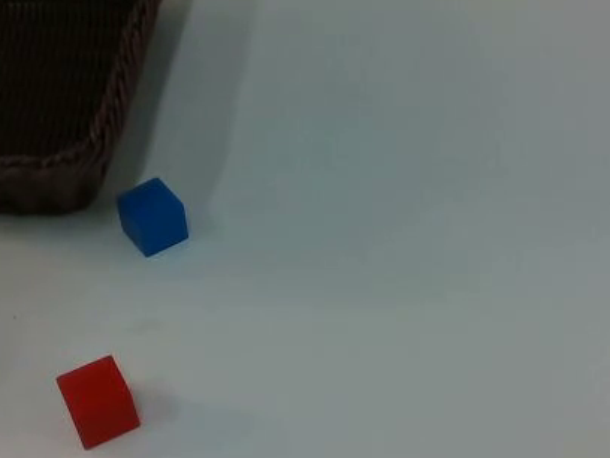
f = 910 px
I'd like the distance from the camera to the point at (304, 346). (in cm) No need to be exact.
About 48cm
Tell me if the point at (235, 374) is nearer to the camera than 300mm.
No
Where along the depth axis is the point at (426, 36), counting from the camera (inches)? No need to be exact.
About 27in
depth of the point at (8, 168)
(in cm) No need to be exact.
About 50cm
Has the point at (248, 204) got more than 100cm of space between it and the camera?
No
